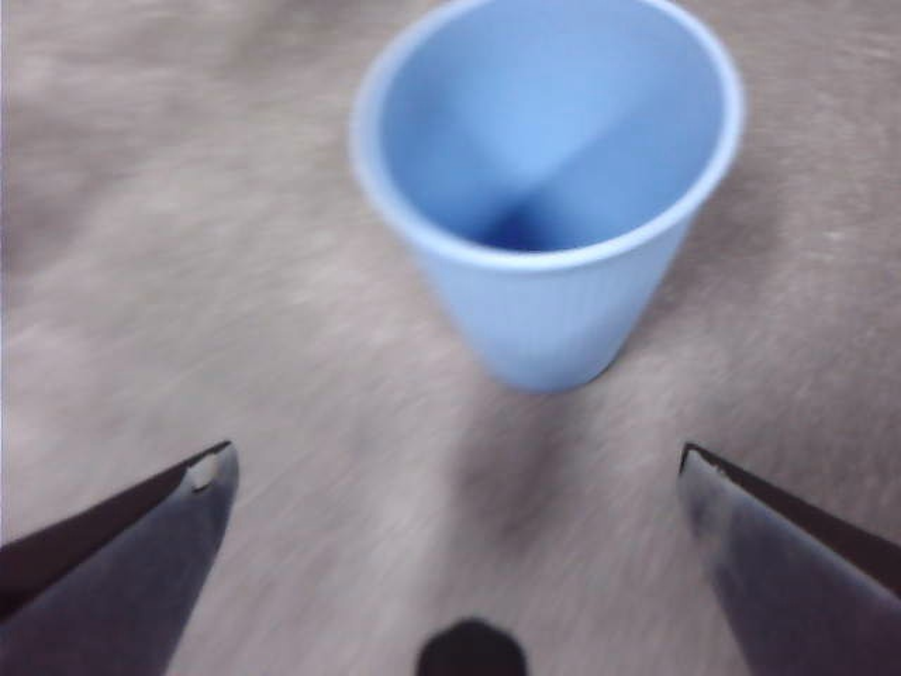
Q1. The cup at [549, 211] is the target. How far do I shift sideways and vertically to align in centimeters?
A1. Right by 3.0 cm and up by 3.4 cm.

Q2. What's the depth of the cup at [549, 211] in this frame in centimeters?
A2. 21.4 cm.

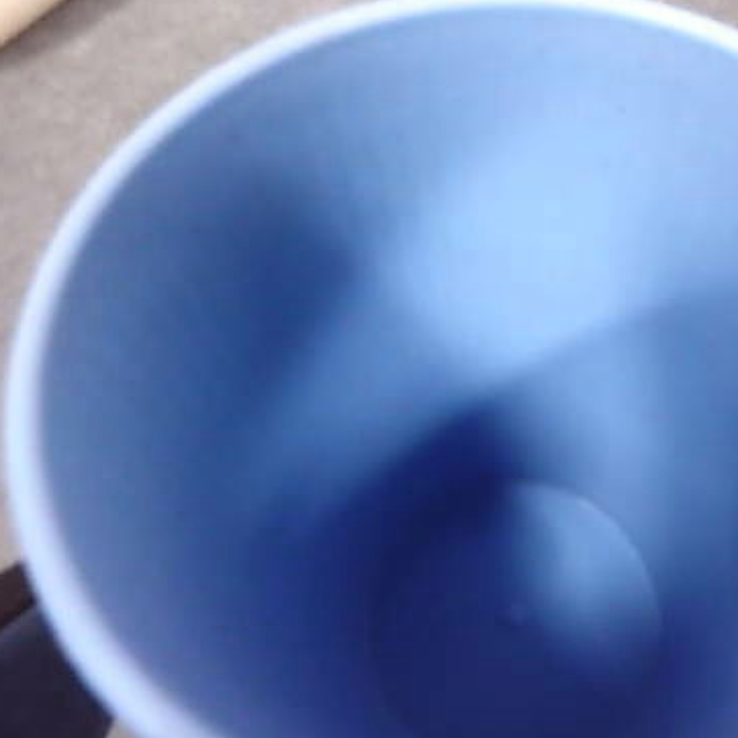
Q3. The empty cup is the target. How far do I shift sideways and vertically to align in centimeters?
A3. Right by 0.1 cm and up by 1.5 cm.

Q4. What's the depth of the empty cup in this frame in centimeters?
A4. 14.3 cm.

